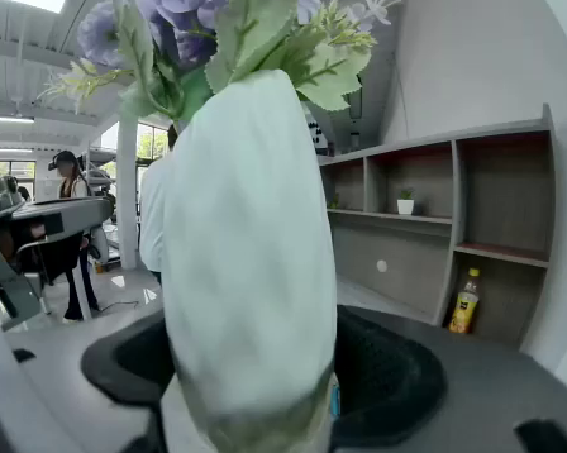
Is a vase visible? Yes or no?
yes

Please report the distance between the lens and point (251, 275). (in centimeters)
It's roughly 4.5 cm from the lens.

